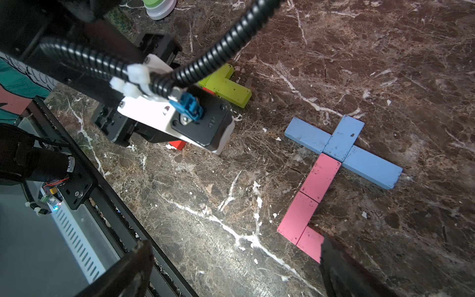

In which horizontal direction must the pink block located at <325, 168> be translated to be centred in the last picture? left
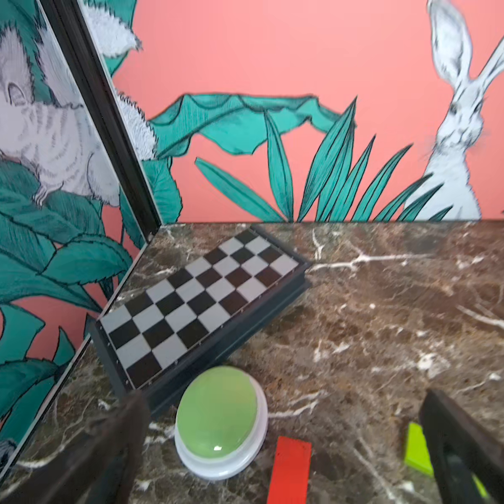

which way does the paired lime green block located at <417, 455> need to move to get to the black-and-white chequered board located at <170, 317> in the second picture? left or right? left
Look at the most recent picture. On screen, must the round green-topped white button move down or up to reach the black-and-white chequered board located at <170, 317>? up
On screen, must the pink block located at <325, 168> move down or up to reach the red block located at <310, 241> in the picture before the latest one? down
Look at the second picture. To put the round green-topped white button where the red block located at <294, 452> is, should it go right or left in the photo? right
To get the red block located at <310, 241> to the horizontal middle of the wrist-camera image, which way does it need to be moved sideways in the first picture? left
